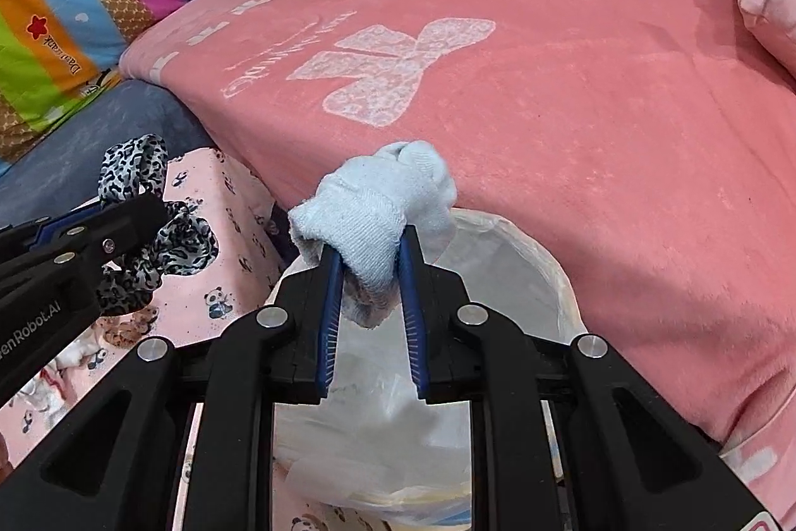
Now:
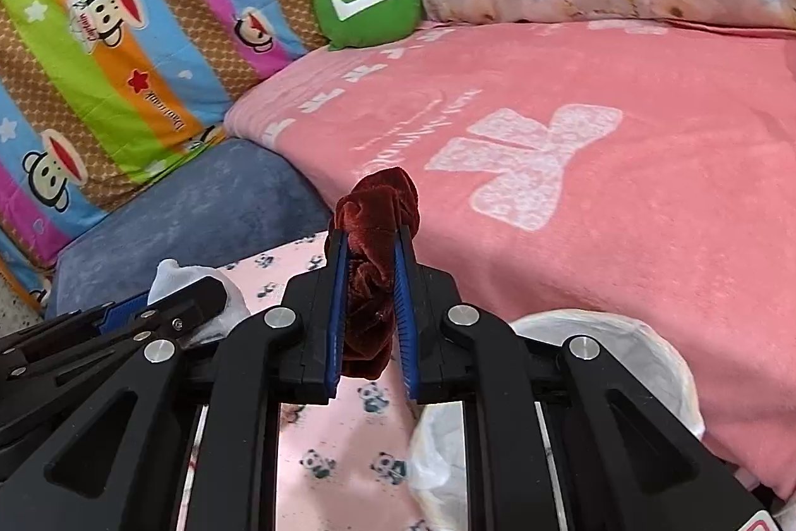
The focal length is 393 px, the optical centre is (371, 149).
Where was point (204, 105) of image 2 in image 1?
[99, 48]
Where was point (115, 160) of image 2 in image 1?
[16, 108]
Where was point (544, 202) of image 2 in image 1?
[398, 101]
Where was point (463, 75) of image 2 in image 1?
[343, 1]
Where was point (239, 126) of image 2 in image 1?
[131, 66]
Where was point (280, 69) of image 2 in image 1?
[174, 10]
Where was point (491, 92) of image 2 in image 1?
[365, 12]
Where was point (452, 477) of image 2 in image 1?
hidden
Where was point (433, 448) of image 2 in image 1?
hidden
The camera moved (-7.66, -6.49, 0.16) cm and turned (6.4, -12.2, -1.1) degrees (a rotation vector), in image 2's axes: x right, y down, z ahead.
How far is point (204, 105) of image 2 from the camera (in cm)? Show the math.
Match in image 1: (99, 48)
Lens distortion: too large to triangulate
Depth ≈ 109.1 cm
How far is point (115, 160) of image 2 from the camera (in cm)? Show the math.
Match in image 1: (16, 108)
Lens distortion: too large to triangulate
Depth ≈ 93.1 cm
